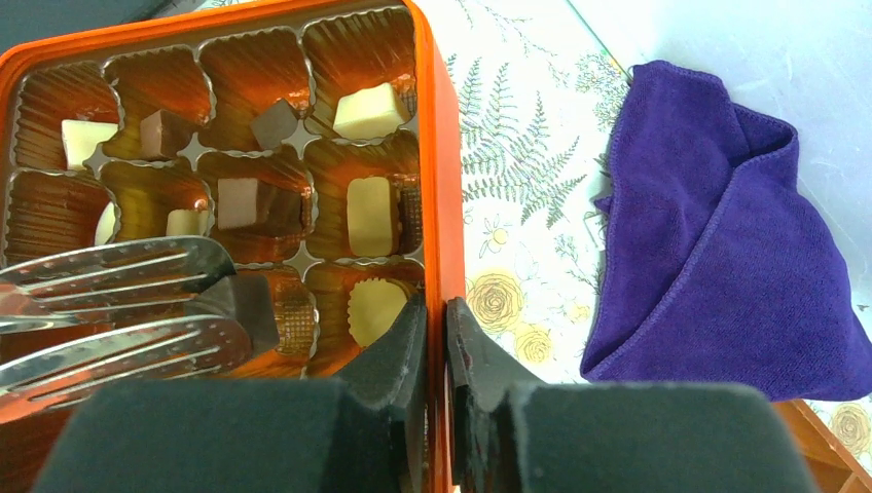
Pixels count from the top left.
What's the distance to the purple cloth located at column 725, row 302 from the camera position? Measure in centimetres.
26.6 centimeters or so.
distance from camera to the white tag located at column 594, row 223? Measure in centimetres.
Approximately 30.3 centimeters.
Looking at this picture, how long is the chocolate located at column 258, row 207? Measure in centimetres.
Probably 3.1 centimeters.
